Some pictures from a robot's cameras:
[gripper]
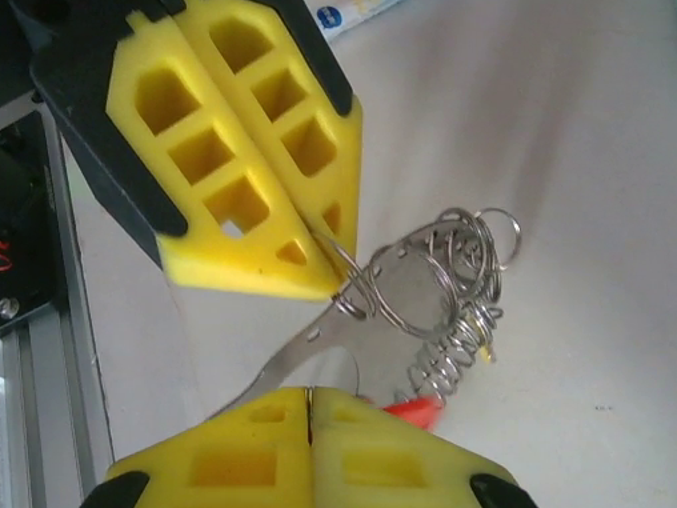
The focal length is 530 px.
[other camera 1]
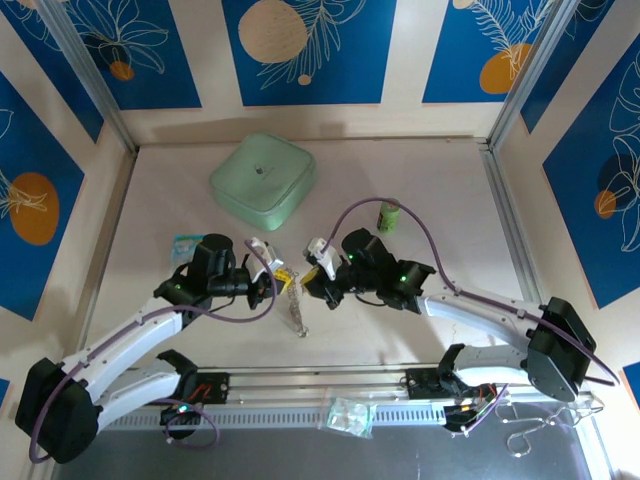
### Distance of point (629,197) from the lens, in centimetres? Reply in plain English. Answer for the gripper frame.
I'd estimate 28 cm.

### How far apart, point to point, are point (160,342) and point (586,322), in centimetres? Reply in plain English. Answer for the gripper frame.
22 cm

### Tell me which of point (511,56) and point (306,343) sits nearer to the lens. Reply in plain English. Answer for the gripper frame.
Point (306,343) sits closer.

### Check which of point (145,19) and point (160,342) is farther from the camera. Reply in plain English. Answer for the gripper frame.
Farther: point (160,342)

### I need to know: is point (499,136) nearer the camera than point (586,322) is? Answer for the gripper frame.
No

